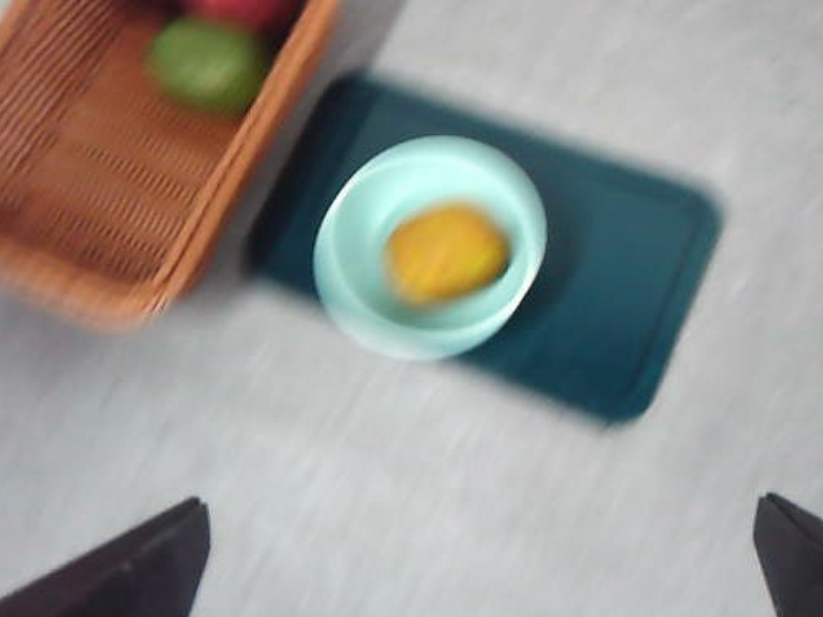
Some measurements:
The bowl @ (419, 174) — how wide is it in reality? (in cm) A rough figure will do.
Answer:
12
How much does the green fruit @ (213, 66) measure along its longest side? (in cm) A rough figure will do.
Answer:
7
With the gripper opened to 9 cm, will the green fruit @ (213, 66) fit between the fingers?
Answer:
yes
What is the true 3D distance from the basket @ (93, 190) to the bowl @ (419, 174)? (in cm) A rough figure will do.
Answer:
22
